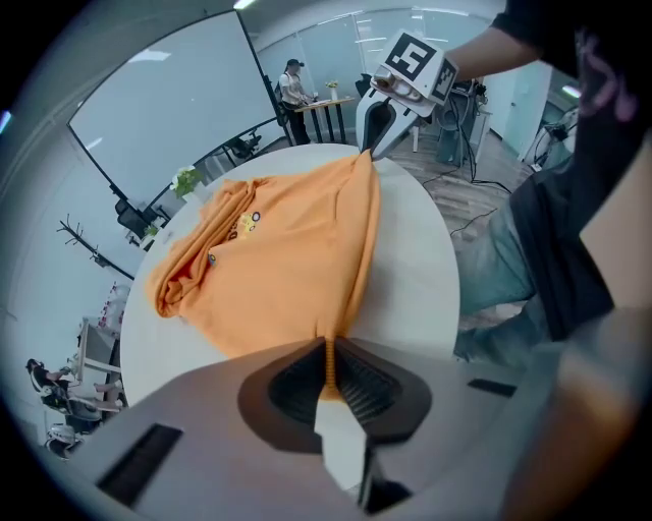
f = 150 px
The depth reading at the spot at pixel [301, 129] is 224.5 cm.
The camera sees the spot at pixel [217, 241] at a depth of 25.8 cm.
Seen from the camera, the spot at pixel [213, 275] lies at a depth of 20.5 cm.
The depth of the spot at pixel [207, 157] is 75.0 cm.
